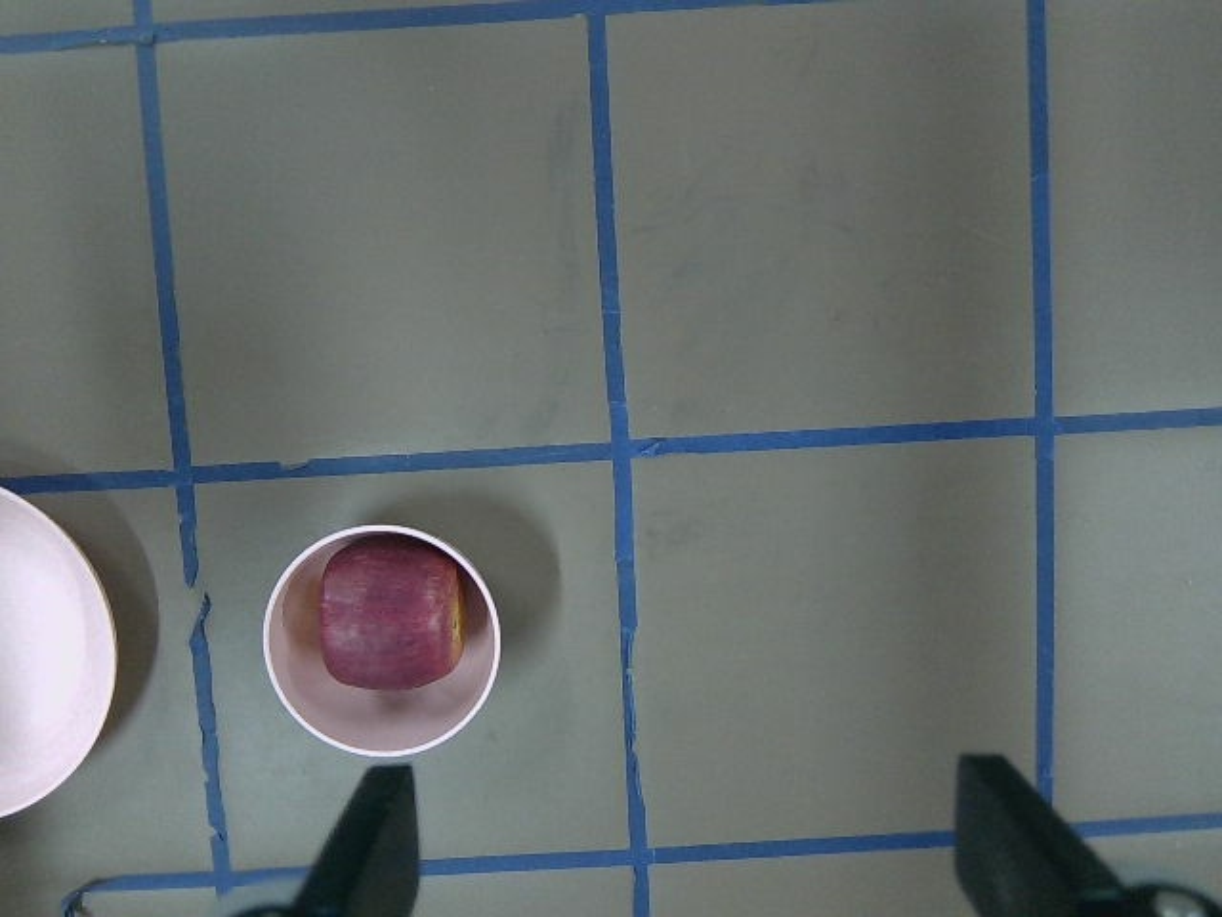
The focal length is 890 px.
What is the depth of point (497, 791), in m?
0.516
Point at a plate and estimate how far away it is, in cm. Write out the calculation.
Pixel: (58, 629)
Opposite edges: (58, 526), (58, 786)
Size in the image = 786 - 526 = 260 px
Actual size ≈ 14.5 cm
Distance from the camera = focal length * actual size / size in the image = 890 * 14.5 / 260 = 49.6 cm
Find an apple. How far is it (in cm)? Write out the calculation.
Pixel: (392, 591)
Opposite edges: (392, 533), (392, 688)
Size in the image = 688 - 533 = 155 px
Actual size ≈ 8.1 cm
Distance from the camera = focal length * actual size / size in the image = 890 * 8.1 / 155 = 46.5 cm
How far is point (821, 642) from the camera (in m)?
0.506
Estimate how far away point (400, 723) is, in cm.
48.9
